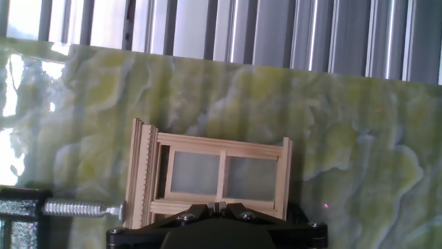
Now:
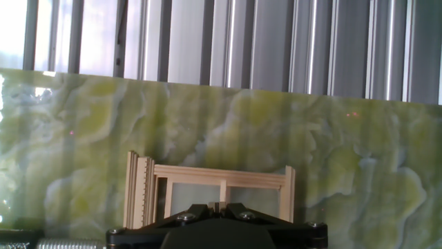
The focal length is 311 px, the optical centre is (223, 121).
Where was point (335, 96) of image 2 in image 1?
[335, 74]
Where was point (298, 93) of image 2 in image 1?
[299, 70]
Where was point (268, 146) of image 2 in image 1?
[267, 120]
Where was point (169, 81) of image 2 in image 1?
[174, 55]
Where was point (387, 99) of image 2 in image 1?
[387, 78]
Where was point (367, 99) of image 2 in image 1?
[367, 77]
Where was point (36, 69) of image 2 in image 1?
[50, 40]
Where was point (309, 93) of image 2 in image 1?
[309, 70]
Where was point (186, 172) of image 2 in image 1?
[188, 141]
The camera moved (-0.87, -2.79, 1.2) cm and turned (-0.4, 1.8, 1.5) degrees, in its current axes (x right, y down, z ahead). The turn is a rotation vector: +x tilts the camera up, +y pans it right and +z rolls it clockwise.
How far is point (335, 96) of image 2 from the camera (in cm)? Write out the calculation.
In image 1: (335, 74)
Lens distortion: small
Without the rotation = (335, 74) rotated by (0.4, -1.8, -1.5) degrees = (323, 70)
Disparity in y = 70 - 96 = -26 px
Pixels from centre = 70 - 121 = -51 px
Depth = (focal length * move down - pixels from centre * move ahead) / disparity = (311 * (-2.79) - (-51) * 1.2) / (-26) = (-867.69 - (-61.2)) / (-26) = -806.49 / (-26) = 31.0 cm
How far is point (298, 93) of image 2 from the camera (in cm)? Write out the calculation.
In image 1: (299, 70)
Lens distortion: small
Without the rotation = (299, 70) rotated by (0.4, -1.8, -1.5) degrees = (287, 66)
Disparity in y = 66 - 93 = -27 px
Pixels from centre = 66 - 121 = -55 px
Depth = (focal length * move down - pixels from centre * move ahead) / disparity = (311 * (-2.79) - (-55) * 1.2) / (-27) = (-867.69 - (-66)) / (-27) = -801.69 / (-27) = 29.7 cm
